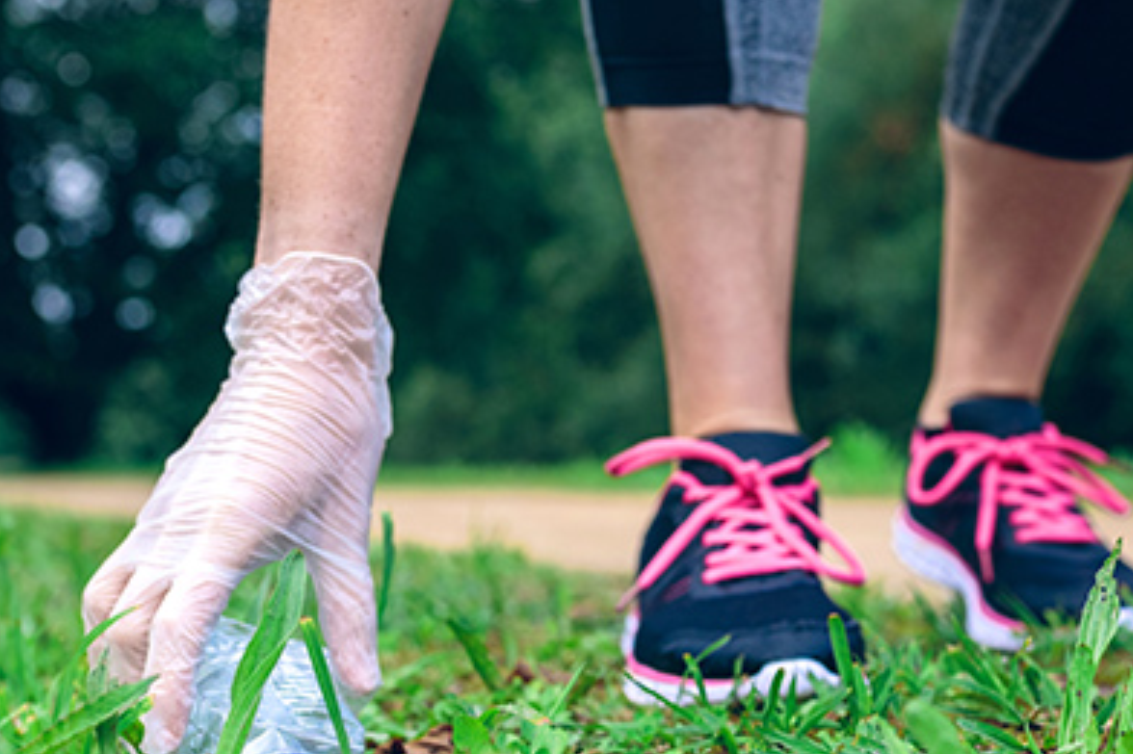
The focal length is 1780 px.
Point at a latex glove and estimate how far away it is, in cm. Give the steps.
Pixel: (261, 489)
Opposite edges: (145, 749), (365, 264)
Size in the image = √((365 − 145)² + (749 − 264)²) = 533 px
Real size ≈ 18.8 cm
Depth = focal length × real size / size in the image = 1780 × 18.8 / 533 = 62.8 cm
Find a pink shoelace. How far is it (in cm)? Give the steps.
Pixel: (741, 515)
Opposite edges: (608, 469), (862, 567)
Size in the image = √((862 − 608)² + (567 − 469)²) = 272 px
Real size ≈ 11.8 cm
Depth = focal length × real size / size in the image = 1780 × 11.8 / 272 = 77.2 cm
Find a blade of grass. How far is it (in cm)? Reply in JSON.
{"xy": [252, 686], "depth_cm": 53.1}
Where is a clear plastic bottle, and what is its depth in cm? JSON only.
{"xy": [276, 729], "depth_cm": 59.9}
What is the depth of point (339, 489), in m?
0.64
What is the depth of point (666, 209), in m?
0.82
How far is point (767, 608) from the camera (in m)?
0.74
